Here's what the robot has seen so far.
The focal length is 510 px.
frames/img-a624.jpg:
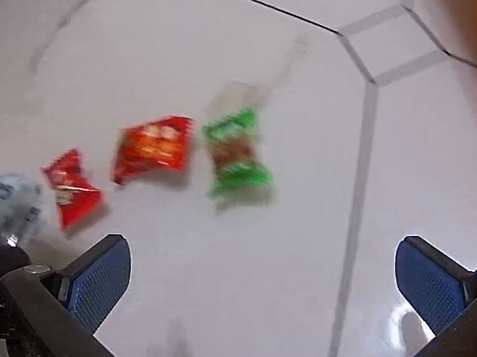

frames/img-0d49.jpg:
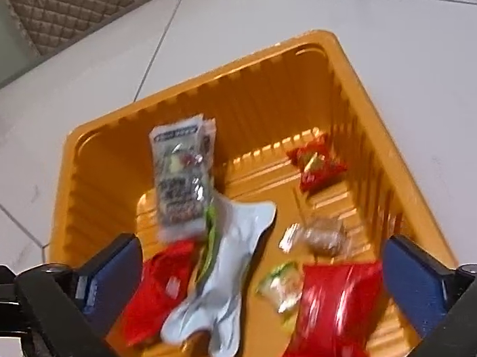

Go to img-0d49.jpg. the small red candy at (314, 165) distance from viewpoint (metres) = 0.337
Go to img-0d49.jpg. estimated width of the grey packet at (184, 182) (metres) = 0.042
